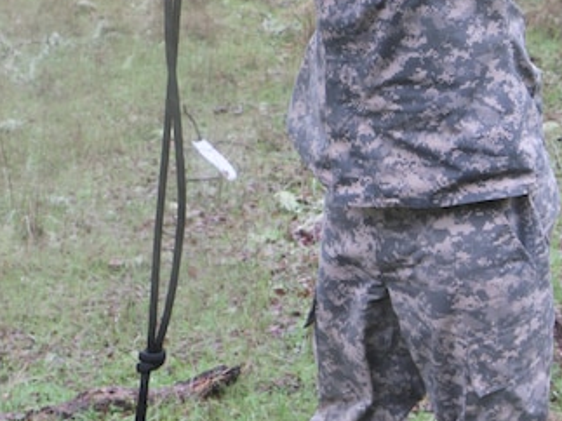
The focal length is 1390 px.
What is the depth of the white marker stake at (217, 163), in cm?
680.1
